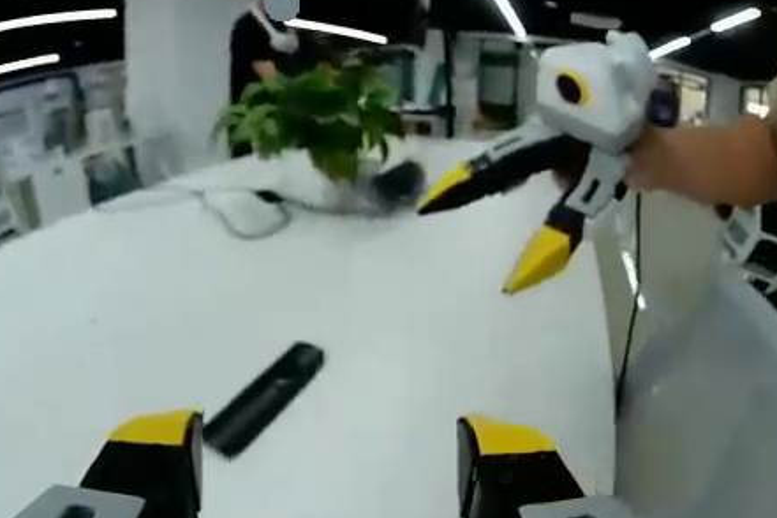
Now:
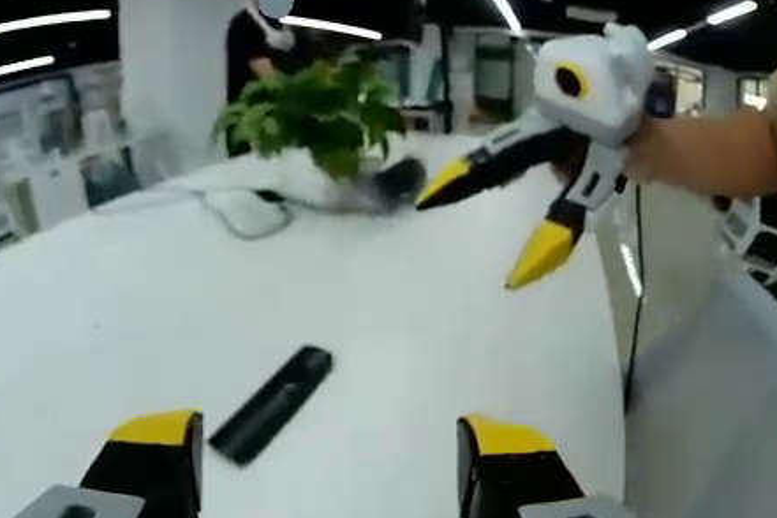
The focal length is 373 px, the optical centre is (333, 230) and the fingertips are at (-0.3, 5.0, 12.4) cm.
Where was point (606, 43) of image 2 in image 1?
[608, 50]
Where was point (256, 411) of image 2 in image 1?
[246, 405]
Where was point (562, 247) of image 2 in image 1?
[561, 253]
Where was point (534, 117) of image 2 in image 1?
[536, 124]
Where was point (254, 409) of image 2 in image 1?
[245, 403]
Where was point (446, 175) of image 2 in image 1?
[447, 181]
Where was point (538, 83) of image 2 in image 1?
[539, 90]
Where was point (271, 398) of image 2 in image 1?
[262, 393]
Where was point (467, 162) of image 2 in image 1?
[469, 169]
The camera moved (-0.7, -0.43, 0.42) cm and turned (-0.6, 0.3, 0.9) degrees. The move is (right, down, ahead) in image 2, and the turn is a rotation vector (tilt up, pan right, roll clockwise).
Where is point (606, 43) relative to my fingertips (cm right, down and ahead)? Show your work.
In image 1: (608, 50)
Lens distortion: too large to triangulate
Depth ≈ 17.6 cm
Right of the camera ≈ 18.4 cm
Down from the camera ≈ -12.6 cm
Offset = (right, down, depth) − fingertips = (18.4, -12.6, 17.6) − (-0.3, 5.0, 12.4) = (18.7, -17.6, 5.2) cm
Would closing now pinch that exact spot? no
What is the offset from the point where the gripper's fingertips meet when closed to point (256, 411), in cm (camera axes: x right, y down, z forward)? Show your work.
In image 1: (246, 405)
Lens distortion: too large to triangulate
Depth ≈ 28.7 cm
Right of the camera ≈ -6.6 cm
Down from the camera ≈ 15.4 cm
Offset = (right, down, depth) − fingertips = (-6.6, 15.4, 28.7) − (-0.3, 5.0, 12.4) = (-6.3, 10.4, 16.3) cm
Would closing now pinch that exact spot? no
